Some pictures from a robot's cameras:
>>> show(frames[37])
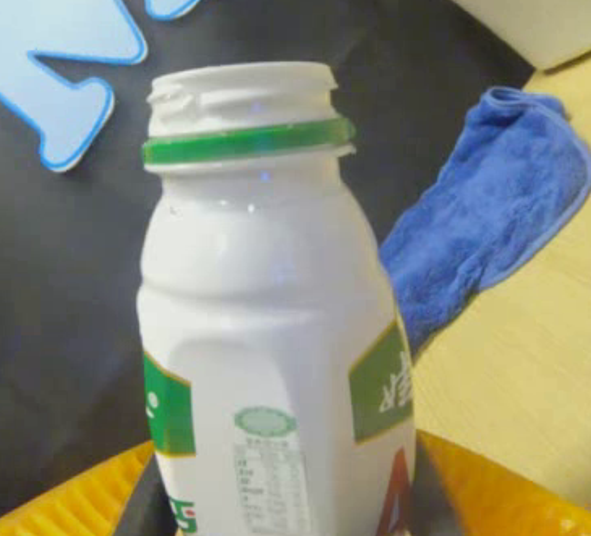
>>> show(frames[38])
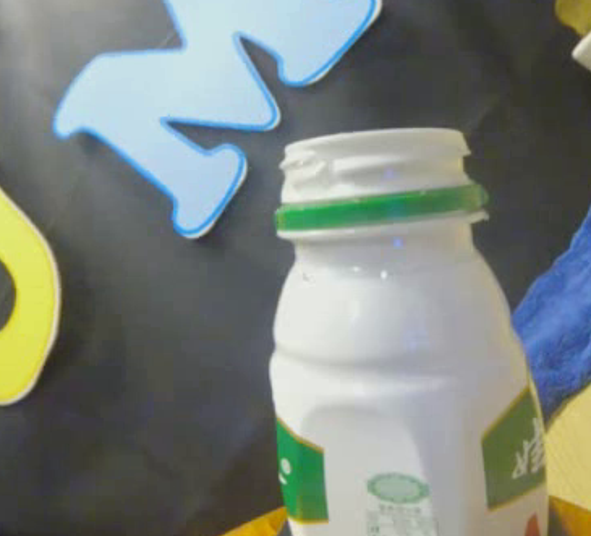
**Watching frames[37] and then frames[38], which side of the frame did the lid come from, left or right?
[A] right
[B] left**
[B] left

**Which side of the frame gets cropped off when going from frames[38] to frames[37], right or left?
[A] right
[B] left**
[B] left

